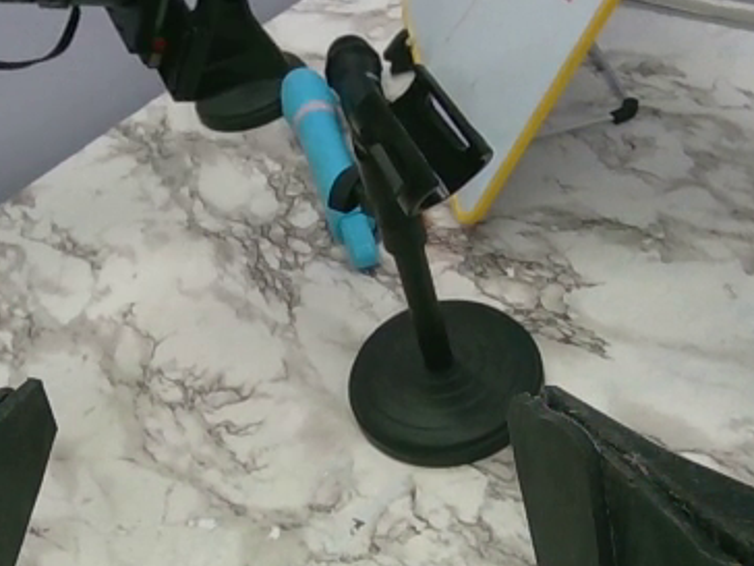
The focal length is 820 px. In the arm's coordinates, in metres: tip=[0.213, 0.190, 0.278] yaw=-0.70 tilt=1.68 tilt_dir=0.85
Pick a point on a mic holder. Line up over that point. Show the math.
Mic holder: pixel (440, 372)
Spot straight below the gripper: below the image
Gap right in the image ≈ 0.010 m
Gap up in the image ≈ 0.210 m
Image right, in the arm's axes = (cos(yaw), sin(yaw)) = (cos(-0.70), sin(-0.70)) = (0.765, -0.644)
Image up, in the arm's axes = (-sin(yaw), cos(yaw)) = (0.644, 0.765)
Move = gap right × image right + gap up × image up = 0.010 × (0.765, -0.644) + 0.210 × (0.644, 0.765) = (0.143, 0.154) m
New position = tip + move = (0.213, 0.190) + (0.143, 0.154) = (0.356, 0.344) m
Distance to move = √(0.143² + 0.154²) = 0.210 m
Lined up already (within 0.02 m)? 0.210 ≥ 0.02, so no
